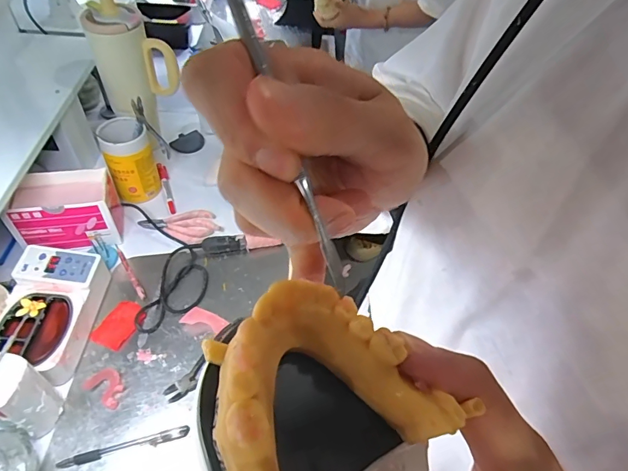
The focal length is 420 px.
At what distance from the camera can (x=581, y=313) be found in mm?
184

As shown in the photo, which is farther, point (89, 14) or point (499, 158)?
point (89, 14)

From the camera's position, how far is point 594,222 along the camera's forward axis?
186mm

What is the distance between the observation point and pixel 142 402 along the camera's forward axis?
0.543 m

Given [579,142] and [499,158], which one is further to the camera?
[499,158]

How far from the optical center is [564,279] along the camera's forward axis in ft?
0.634

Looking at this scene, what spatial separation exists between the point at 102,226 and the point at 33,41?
432mm

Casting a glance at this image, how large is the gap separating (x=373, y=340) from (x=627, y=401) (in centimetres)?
11.2

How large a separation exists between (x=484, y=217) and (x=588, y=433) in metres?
0.107

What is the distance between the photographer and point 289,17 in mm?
1259

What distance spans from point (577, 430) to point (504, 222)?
98mm

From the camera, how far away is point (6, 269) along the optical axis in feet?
2.135

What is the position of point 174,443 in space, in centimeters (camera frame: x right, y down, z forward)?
(-17.9, 26.7, 51.2)

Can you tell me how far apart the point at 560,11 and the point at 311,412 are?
218 mm

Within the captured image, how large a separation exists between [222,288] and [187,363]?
0.136 m

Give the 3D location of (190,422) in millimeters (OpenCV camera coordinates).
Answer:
(-163, 246, 529)

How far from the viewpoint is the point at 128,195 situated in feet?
2.480

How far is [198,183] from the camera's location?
0.819 m

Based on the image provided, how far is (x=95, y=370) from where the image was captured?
56.4cm

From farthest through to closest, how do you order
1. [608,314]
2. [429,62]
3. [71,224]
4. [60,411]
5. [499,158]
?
[71,224] → [60,411] → [429,62] → [499,158] → [608,314]

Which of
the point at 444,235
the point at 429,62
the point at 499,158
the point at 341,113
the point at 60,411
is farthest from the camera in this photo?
the point at 60,411

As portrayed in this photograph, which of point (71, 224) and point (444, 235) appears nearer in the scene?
point (444, 235)

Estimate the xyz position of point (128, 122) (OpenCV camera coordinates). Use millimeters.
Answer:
(-330, -199, 733)
